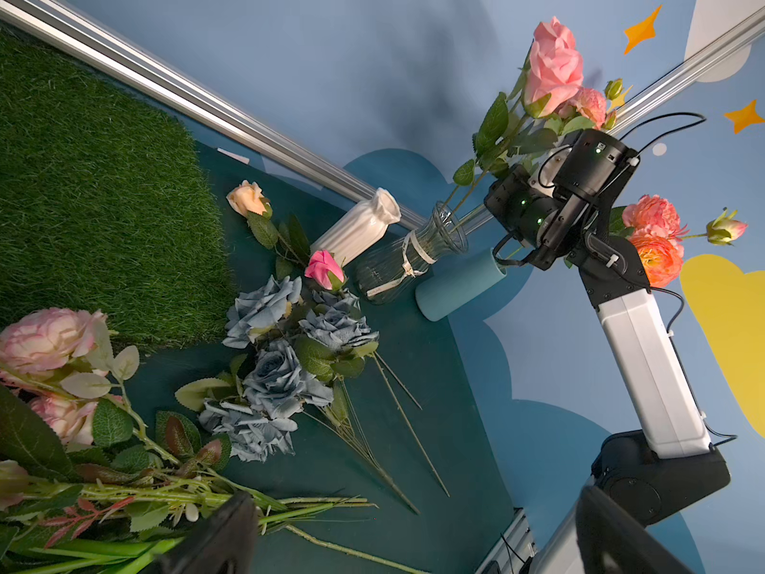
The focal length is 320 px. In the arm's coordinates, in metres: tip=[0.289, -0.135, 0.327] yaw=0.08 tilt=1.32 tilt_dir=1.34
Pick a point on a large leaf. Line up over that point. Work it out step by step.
Large leaf: at (111, 427)
Going straight down, the gripper lands at: (114, 559)
Error right in the picture ≈ -0.047 m
Error up in the picture ≈ 0.073 m
Picture right, in the arm's axes = (cos(yaw), sin(yaw)) = (cos(0.08), sin(0.08)) = (0.997, 0.080)
Picture up, in the arm's axes = (-sin(yaw), cos(yaw)) = (-0.080, 0.997)
Move = error right × picture right + error up × picture up = -0.047 × (0.997, 0.080) + 0.073 × (-0.080, 0.997) = (-0.053, 0.069) m
New position = tip + move = (0.289, -0.135) + (-0.053, 0.069) = (0.236, -0.066) m
Distance to move = √((-0.053)² + 0.069²) = 0.087 m
Lined up already (within 0.02 m)? 0.087 ≥ 0.02, so no
